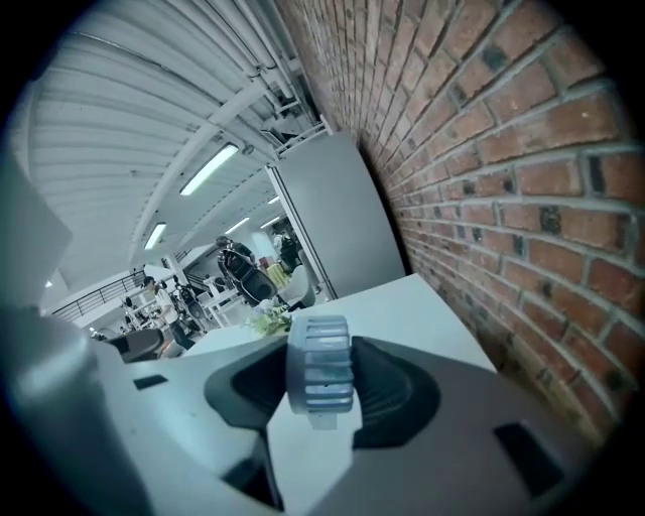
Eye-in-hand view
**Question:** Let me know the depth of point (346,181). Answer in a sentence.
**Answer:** In camera coordinates, point (346,181) has a depth of 829 mm.

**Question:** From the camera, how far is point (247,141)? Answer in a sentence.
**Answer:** From the lens, point (247,141) is about 1999 mm away.

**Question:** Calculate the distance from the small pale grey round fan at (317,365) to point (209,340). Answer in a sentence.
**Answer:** Measured point to point, the small pale grey round fan at (317,365) and point (209,340) are 978 mm apart.

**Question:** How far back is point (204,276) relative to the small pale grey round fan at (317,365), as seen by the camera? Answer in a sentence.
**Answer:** The extra depth of point (204,276) over the small pale grey round fan at (317,365) is 4073 mm.

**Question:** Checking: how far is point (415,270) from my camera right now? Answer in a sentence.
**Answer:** From the lens, point (415,270) is about 922 mm away.

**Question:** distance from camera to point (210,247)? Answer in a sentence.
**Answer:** From the viewpoint of this photo, point (210,247) is 3989 mm away.

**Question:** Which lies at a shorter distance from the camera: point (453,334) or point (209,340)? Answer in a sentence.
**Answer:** Of point (453,334) and point (209,340), nearest the camera position is point (453,334).

